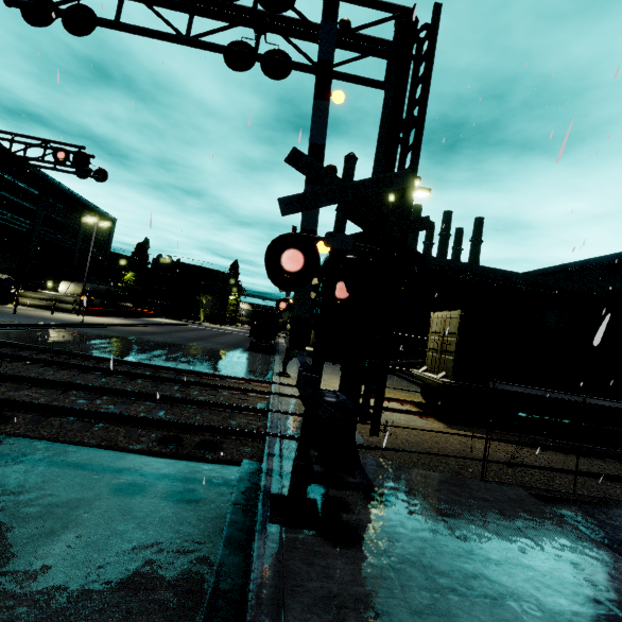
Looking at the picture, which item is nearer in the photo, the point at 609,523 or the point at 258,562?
the point at 258,562

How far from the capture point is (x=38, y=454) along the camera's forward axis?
5703 millimetres

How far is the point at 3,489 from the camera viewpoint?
181 inches

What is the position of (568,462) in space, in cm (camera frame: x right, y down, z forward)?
(719, 422, 958)

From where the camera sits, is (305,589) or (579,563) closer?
(305,589)

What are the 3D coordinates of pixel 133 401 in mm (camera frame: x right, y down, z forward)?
(-4708, 2402, 9003)

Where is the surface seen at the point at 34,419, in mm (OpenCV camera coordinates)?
(-5547, 2181, 6812)

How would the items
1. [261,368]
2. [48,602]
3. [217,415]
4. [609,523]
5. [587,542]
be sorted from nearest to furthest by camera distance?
[48,602]
[587,542]
[609,523]
[217,415]
[261,368]

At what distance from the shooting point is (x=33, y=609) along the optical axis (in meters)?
3.00

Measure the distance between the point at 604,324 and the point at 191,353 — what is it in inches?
868

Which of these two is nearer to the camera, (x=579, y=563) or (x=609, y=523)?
(x=579, y=563)

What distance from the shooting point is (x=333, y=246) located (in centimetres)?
474

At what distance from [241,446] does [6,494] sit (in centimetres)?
373

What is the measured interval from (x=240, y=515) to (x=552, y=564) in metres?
4.23

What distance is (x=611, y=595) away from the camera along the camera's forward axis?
4112mm

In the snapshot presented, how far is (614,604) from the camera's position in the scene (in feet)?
13.0

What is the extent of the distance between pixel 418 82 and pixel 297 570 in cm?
832

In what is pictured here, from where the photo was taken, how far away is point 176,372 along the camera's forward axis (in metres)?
13.7

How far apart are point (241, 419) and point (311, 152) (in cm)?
689

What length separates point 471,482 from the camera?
698cm

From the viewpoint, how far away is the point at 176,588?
3.48 m

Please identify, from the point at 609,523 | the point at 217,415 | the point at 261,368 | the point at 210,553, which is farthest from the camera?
the point at 261,368

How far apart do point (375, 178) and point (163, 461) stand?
603 centimetres
